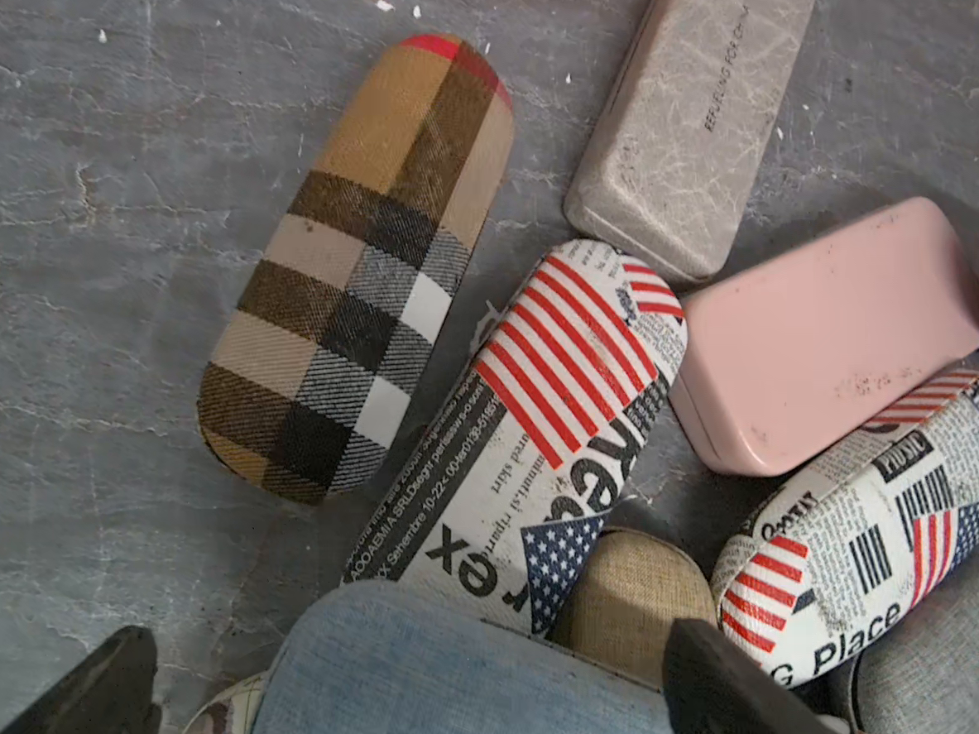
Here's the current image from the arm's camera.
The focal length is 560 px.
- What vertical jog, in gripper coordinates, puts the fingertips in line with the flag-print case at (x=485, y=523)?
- Move the gripper 0.028 meters down.
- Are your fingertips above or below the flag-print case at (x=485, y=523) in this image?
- In the image, the fingertips are below the flag-print case at (x=485, y=523).
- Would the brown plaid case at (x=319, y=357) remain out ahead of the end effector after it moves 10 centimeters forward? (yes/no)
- no
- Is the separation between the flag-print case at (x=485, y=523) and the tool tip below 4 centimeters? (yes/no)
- no
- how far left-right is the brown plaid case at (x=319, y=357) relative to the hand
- 0.027 meters to the left, approximately.
